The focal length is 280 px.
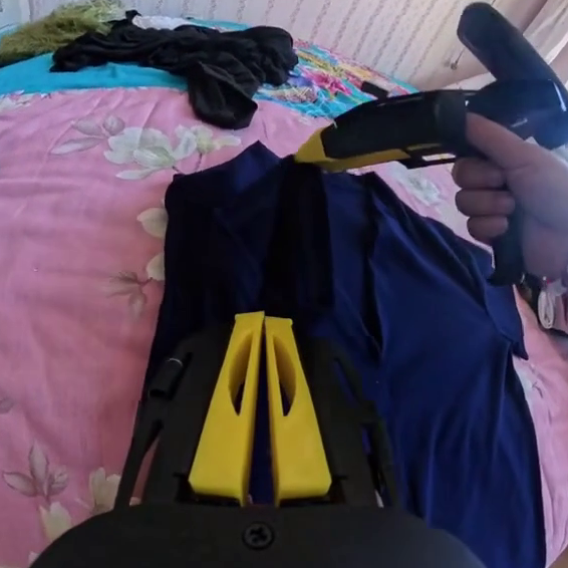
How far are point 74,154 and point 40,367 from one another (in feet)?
0.829

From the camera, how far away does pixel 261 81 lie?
570mm

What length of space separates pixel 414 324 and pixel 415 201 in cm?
26.3

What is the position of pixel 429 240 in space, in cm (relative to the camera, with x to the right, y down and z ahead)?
(20.8, -6.6, 37.7)

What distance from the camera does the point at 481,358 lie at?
29.5 cm

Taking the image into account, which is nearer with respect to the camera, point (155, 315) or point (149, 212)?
point (155, 315)

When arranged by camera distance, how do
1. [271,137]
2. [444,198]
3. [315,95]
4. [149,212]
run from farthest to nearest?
[315,95], [444,198], [271,137], [149,212]

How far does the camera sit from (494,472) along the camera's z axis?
0.688ft

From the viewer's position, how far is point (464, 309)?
333 mm

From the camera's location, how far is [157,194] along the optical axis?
0.268 meters

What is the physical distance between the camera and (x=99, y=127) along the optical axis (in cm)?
29.7

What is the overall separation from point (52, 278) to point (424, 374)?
34.9 cm

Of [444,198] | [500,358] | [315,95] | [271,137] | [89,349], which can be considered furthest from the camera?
[315,95]

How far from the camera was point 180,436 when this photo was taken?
0.065 m

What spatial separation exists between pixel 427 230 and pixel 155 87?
0.523 m

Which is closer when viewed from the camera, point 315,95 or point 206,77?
point 206,77

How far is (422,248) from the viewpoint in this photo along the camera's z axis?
0.369 meters

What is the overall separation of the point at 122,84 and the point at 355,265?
52.4 centimetres

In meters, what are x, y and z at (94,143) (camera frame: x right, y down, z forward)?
(-0.227, -0.179, 0.277)

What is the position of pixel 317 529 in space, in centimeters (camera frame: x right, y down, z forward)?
(0.7, 4.8, 4.2)

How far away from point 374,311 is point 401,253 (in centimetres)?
10.9

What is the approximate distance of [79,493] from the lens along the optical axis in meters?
0.110
